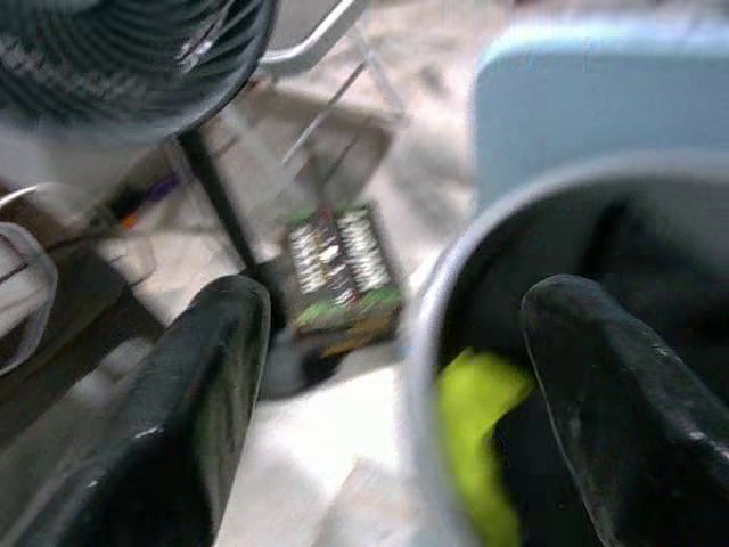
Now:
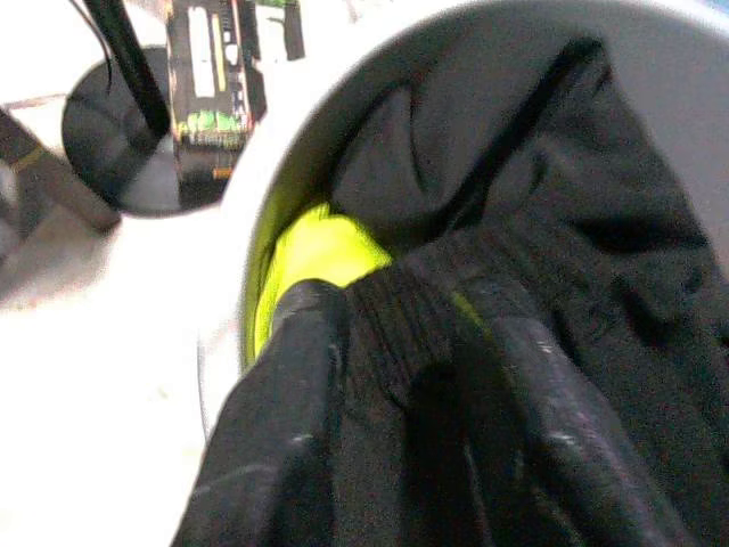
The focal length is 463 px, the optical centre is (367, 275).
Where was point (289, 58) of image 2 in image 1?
[371, 246]
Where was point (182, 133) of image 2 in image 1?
[297, 325]
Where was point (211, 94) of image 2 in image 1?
[313, 289]
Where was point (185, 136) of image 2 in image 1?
[299, 327]
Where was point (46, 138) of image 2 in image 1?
hidden
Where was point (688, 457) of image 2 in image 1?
out of view
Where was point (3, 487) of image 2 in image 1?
out of view
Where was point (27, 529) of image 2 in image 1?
out of view
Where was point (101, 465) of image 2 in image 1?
out of view
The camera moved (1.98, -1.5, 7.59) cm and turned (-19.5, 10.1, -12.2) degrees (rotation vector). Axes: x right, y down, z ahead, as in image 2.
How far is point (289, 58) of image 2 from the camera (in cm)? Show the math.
In image 1: (371, 246)
Lens distortion: small
Corrected for the turn = (371, 246) rotated by (19.5, -10.1, 12.2) degrees = (310, 69)
Shift in x = 310 - 289 = 21 px
Pixels from centre = 310 - 367 = -57 px
Depth = (focal length × move right - pixels from centre × move ahead) / shift = (463 × 1.98 - (-57) × 7.59) / 21 = (916.74 - (-432.63)) / 21 = 1349.37 / 21 = 64.3 cm
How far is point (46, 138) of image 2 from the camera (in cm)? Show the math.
In image 1: hidden, so can't triangulate
Estimated depth ≈ 73.1 cm
